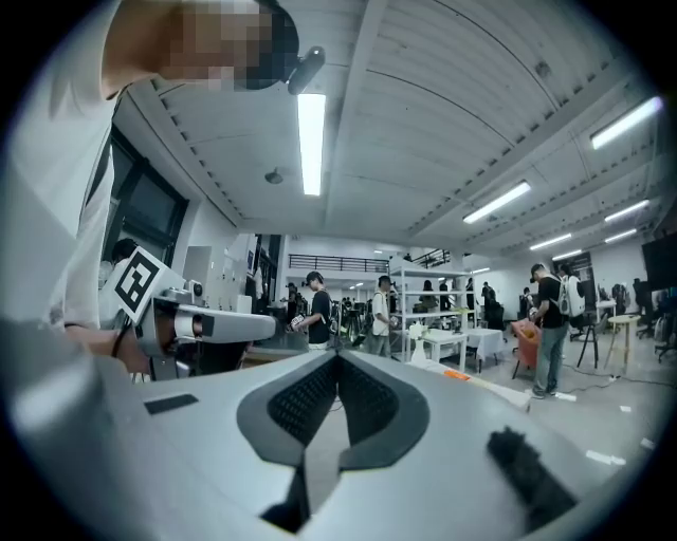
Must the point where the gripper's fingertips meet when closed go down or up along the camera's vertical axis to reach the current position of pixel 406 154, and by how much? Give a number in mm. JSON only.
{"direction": "up", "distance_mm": 1420}

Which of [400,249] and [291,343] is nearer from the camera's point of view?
[291,343]

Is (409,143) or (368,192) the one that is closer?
(409,143)

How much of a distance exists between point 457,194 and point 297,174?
2421 millimetres

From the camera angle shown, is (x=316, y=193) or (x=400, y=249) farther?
(x=400, y=249)

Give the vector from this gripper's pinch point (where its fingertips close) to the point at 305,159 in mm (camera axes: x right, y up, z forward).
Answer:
(-329, 1097, 1181)

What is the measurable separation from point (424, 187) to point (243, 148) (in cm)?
246.4

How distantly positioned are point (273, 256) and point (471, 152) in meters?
4.89

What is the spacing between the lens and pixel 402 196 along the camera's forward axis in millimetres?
2315

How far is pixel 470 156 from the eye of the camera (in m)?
1.37

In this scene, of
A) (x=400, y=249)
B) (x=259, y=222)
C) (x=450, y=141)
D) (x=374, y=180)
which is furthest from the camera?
(x=400, y=249)

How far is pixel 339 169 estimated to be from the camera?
1624mm

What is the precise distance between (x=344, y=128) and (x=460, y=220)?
2974mm

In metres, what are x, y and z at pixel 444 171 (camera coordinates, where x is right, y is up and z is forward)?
(1.384, 1.327, 1.704)

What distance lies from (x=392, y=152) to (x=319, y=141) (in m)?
0.94

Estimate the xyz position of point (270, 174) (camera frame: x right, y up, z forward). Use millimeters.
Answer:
(-725, 981, 1403)

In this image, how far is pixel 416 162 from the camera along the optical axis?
5.382 ft

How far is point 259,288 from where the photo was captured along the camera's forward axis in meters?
3.21

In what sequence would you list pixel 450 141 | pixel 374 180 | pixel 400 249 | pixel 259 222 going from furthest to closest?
1. pixel 400 249
2. pixel 259 222
3. pixel 374 180
4. pixel 450 141

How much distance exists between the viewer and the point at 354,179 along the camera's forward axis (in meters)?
2.02

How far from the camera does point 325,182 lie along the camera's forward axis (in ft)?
6.70

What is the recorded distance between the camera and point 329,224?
315.0 cm

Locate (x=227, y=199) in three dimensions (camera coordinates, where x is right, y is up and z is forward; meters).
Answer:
(-1.946, 1.232, 2.261)

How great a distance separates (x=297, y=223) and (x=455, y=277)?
12.600ft

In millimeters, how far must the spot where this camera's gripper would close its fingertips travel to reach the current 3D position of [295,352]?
3102

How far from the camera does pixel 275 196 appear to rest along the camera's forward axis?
2.31 metres

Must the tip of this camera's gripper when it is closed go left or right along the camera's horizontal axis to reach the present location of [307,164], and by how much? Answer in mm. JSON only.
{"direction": "left", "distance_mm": 322}
